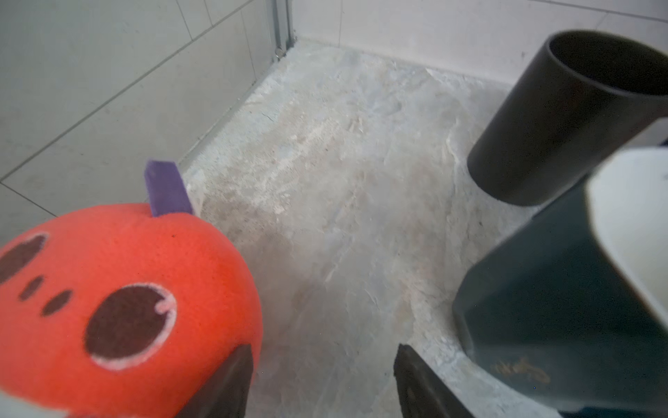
Query: Should the end effector go left or right so it's aligned with the red plush toy at pixel x=119, y=307?
Result: left
Query: How much left-right adjustment before the fingers are lined up with the black mug at pixel x=564, y=119?
Result: 157 millimeters to the right
Query: image from the wrist: is it up or down to get on the red plush toy at pixel x=119, y=307
Result: up
Query: What is the vertical displacement of the black mug at pixel x=564, y=119 from the gripper axis in the gripper's frame?
Result: 74 millimeters up
Query: Is the gripper going to be short of the black mug at pixel x=564, y=119 even after moving 70 millimeters in the direction it points?
Result: yes
